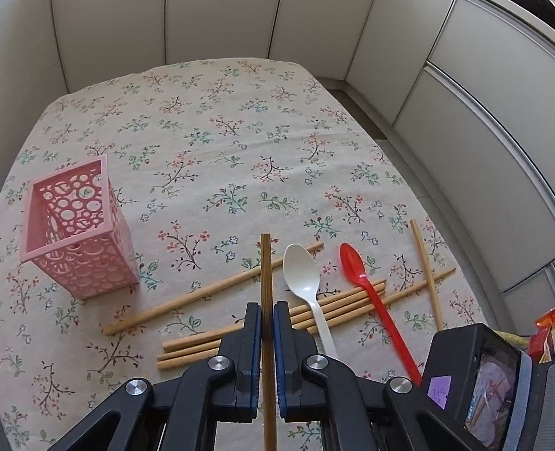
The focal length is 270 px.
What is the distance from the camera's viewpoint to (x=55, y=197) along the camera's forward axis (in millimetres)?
174

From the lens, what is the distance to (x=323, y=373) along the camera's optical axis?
0.222ft

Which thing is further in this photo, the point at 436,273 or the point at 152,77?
the point at 152,77

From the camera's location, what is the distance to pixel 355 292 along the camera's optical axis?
0.268 metres

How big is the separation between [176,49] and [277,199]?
2.798 ft

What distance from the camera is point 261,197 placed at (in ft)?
1.041

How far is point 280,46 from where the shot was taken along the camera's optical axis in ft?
3.009

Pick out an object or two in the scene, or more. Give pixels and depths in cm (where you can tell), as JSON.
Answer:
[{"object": "floral cloth", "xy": [224, 144], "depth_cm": 36.6}, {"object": "wooden chopstick", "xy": [266, 266]}, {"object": "white spoon", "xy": [305, 280], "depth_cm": 26.1}, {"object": "red spoon", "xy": [359, 275], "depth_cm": 27.5}, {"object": "pink perforated holder", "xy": [77, 236], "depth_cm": 14.0}]

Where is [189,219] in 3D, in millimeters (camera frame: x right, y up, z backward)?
(-95, 7, -281)

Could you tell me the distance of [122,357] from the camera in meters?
0.189

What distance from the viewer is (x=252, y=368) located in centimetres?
7.2

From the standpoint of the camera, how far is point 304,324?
0.781 ft

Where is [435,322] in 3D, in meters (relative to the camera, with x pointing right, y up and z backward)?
(0.192, -0.113, -0.270)

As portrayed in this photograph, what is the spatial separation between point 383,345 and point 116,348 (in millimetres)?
261

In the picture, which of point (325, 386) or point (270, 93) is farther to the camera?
point (270, 93)

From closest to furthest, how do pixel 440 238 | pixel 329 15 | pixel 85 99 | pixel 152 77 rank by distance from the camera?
pixel 440 238 → pixel 85 99 → pixel 152 77 → pixel 329 15

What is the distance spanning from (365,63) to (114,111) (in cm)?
104.7

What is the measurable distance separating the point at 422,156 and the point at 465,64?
390 millimetres
